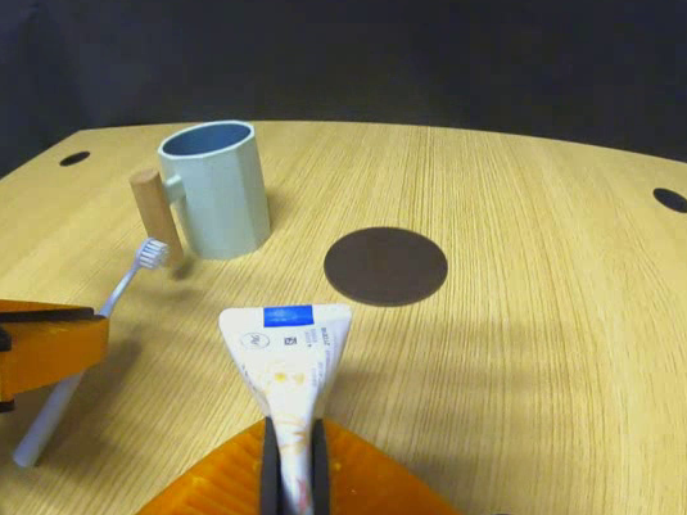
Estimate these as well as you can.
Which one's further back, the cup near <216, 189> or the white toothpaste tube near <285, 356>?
cup
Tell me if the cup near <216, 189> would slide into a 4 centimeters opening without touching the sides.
No.
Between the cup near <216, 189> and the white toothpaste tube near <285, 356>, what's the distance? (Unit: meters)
0.202
